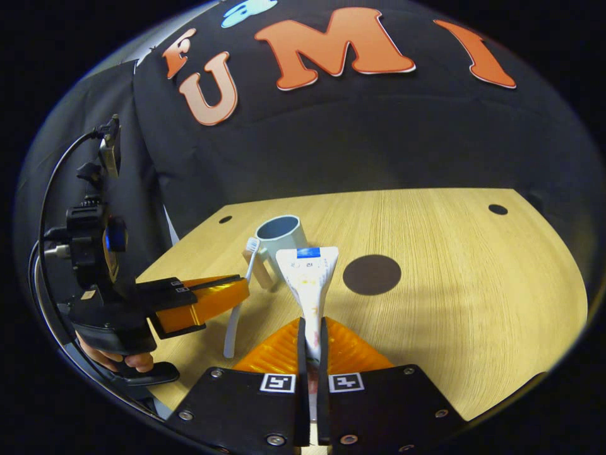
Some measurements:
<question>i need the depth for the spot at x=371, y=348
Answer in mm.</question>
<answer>89 mm</answer>
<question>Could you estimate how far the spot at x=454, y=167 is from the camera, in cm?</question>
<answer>39.2 cm</answer>
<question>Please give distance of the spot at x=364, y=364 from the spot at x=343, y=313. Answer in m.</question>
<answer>0.208 m</answer>
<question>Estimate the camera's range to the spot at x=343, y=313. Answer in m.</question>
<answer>0.268 m</answer>
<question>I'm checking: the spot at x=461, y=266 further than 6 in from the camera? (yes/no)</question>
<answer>Yes</answer>
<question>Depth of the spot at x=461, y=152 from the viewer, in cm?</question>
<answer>35.3 cm</answer>
